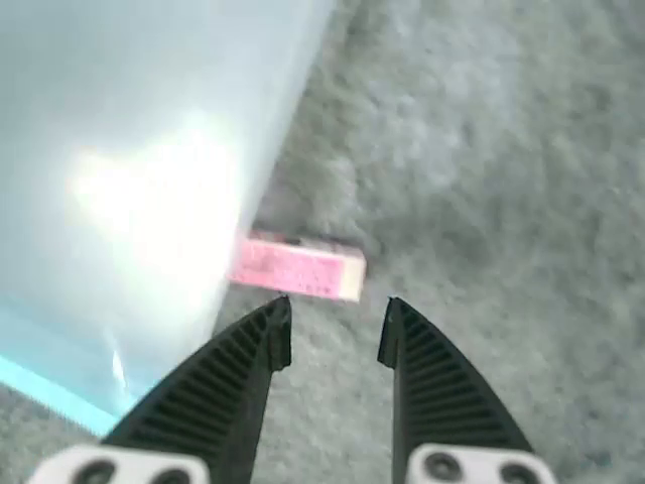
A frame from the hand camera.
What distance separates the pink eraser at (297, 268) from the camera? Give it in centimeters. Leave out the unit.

16.0

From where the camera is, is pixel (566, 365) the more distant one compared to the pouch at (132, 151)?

Yes

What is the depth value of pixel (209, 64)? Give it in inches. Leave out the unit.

5.9

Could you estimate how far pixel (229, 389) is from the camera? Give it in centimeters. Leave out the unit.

9.6

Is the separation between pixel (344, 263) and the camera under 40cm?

Yes

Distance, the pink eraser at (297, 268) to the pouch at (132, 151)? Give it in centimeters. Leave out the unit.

7.0

